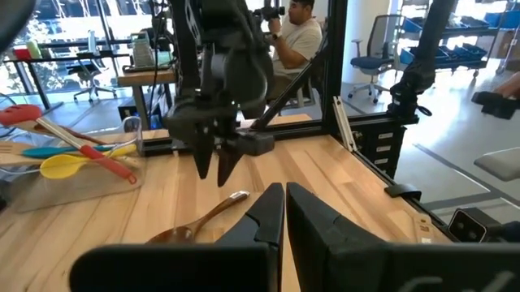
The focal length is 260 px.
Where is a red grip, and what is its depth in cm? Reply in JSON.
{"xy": [118, 169], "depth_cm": 52.3}
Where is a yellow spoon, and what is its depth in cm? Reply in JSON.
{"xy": [60, 166], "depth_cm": 47.6}
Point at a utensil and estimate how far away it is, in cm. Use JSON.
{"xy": [181, 234], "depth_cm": 40.3}
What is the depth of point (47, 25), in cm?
351.6
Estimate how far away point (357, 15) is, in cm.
378.2
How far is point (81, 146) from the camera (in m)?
0.519
